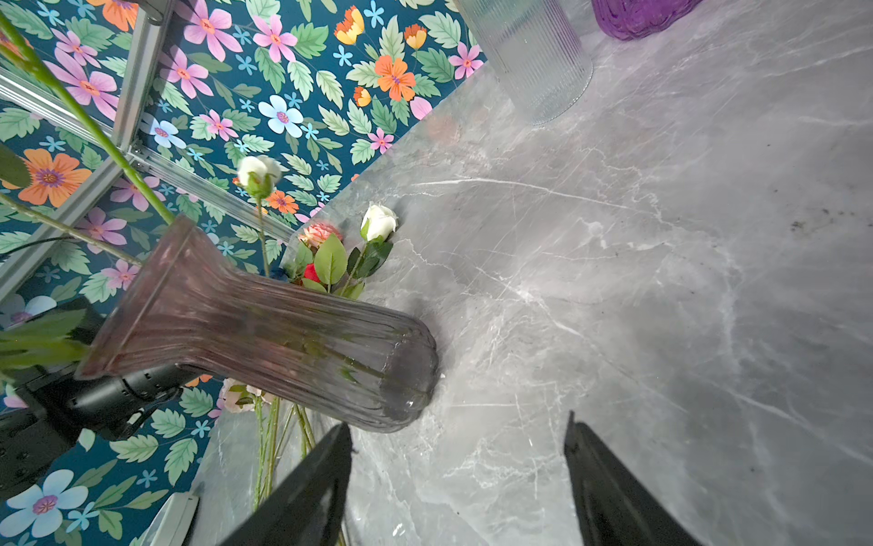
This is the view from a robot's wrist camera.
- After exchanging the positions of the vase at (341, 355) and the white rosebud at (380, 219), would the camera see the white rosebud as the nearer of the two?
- yes
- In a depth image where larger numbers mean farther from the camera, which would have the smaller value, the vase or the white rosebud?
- the vase
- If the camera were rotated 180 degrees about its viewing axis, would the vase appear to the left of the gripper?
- no
